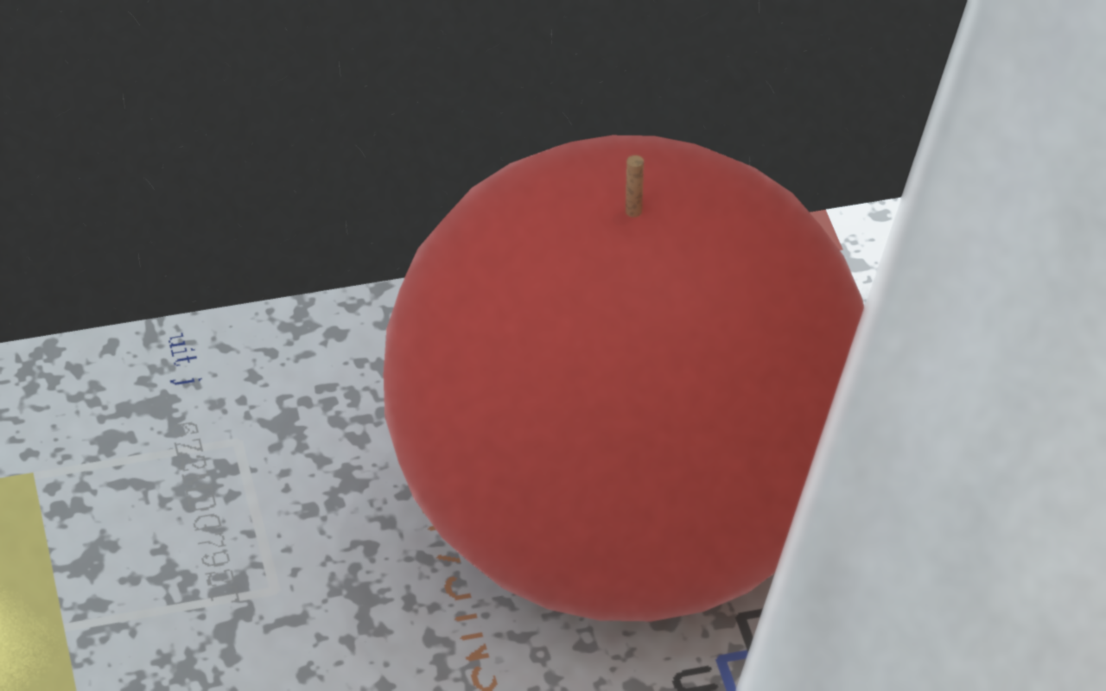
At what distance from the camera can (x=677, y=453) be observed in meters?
0.555

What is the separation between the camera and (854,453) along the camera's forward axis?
0.297 m

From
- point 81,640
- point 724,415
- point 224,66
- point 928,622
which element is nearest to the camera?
point 928,622

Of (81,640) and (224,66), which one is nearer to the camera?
(81,640)

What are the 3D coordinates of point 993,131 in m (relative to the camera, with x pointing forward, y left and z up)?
(0.279, -0.033, 0.016)

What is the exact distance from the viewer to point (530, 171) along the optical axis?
0.579 m

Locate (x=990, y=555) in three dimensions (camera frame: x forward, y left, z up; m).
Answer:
(0.282, -0.033, -0.016)

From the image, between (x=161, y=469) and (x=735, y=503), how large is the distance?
0.366 ft

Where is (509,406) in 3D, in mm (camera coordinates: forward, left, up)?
(558, 6, -9)

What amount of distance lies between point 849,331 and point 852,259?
0.292 ft

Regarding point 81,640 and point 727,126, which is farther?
point 727,126

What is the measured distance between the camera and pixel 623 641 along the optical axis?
1.965 ft

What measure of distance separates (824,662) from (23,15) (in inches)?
30.10

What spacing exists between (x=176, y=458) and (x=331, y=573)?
0.121 ft

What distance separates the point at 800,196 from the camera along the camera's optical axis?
1.158 meters

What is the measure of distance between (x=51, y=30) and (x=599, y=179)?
1.630ft

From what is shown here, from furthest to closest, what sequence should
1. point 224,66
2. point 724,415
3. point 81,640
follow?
point 224,66 > point 81,640 > point 724,415

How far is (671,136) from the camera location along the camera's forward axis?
1.127m

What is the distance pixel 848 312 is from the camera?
575 millimetres

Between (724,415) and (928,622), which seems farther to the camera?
(724,415)

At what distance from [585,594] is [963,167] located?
29.5 centimetres

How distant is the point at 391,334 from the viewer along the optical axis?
1.914ft

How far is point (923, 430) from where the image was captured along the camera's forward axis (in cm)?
28.7
